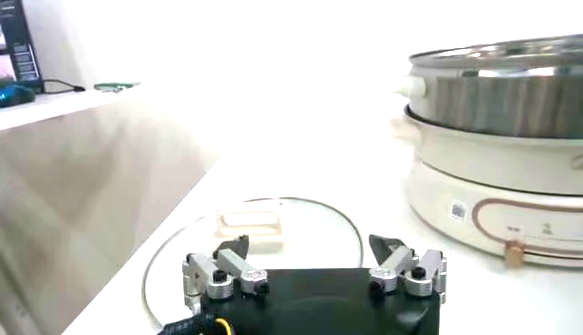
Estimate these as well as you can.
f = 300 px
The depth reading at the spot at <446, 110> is 32 cm.
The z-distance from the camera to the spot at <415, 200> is 42 cm.
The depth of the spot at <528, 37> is 60 cm.
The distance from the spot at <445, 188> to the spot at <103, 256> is 103 cm.
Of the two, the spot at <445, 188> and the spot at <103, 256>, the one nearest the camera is the spot at <445, 188>.
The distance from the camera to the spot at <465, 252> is 36 cm.
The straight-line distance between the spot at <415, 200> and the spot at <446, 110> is 15 cm.
